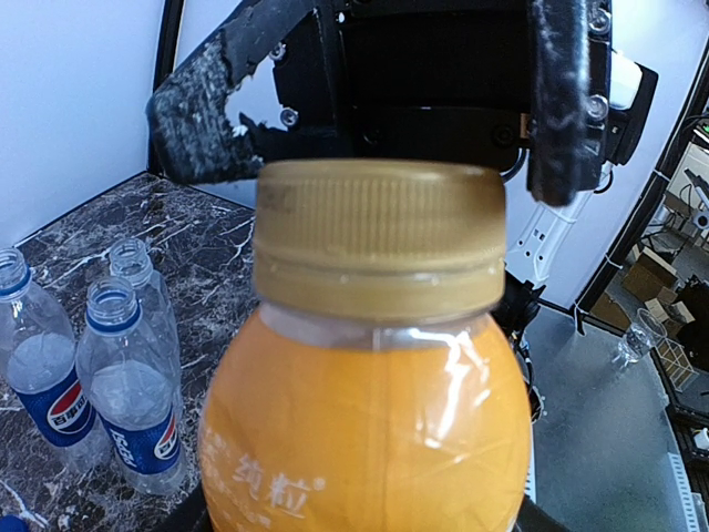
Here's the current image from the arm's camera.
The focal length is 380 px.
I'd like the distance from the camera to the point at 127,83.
61.8 cm
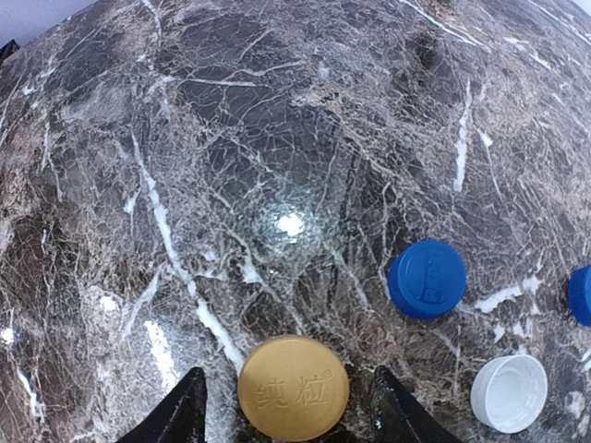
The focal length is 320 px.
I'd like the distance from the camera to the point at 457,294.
10.4 cm
